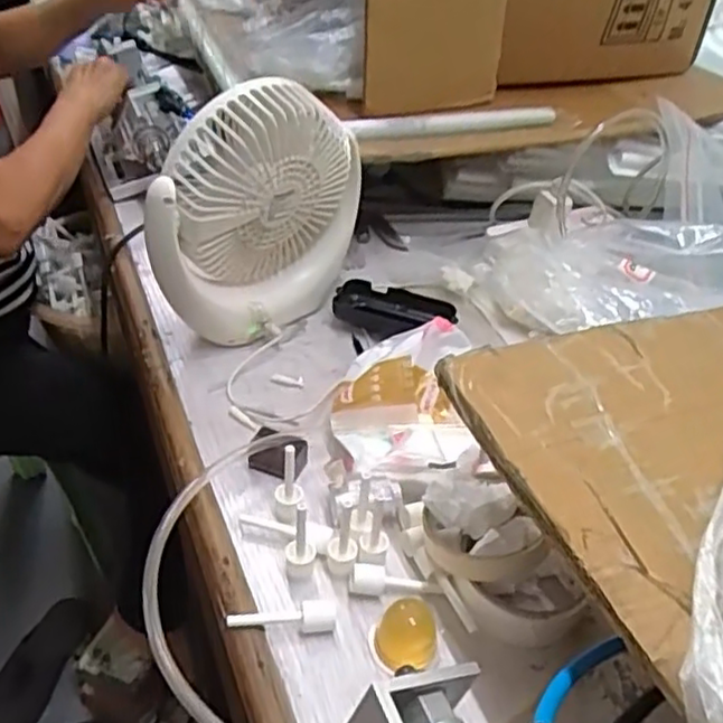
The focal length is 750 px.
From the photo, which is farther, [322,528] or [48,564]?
[48,564]

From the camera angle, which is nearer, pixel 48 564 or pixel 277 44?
pixel 277 44

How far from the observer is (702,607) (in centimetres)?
27.3

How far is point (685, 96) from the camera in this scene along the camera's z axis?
0.896m

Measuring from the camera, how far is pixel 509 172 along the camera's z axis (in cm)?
89.9

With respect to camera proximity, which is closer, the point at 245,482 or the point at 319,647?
the point at 319,647

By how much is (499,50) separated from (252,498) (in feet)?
1.843

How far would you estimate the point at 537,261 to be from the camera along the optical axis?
0.693 m

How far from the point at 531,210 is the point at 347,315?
0.265 m

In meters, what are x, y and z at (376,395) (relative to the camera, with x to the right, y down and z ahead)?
(0.011, 0.026, 0.567)

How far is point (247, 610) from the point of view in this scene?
1.491 ft

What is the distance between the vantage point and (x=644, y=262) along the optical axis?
2.225 feet

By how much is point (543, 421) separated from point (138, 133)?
0.610 m

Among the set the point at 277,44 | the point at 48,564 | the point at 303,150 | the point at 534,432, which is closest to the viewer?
the point at 534,432

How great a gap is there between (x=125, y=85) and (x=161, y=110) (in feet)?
0.238

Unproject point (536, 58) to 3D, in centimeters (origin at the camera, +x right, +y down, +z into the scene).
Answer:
(19.6, -33.8, 83.8)

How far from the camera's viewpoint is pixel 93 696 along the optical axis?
1100mm

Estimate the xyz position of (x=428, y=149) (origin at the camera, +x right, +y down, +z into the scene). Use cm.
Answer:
(6.6, -21.1, 74.7)

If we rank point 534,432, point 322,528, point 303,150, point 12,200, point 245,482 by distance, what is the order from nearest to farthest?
point 534,432
point 322,528
point 245,482
point 303,150
point 12,200

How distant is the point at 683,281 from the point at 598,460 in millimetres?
361

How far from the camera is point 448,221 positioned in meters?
0.862

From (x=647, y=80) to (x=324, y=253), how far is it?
0.509m

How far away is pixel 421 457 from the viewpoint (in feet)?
1.720
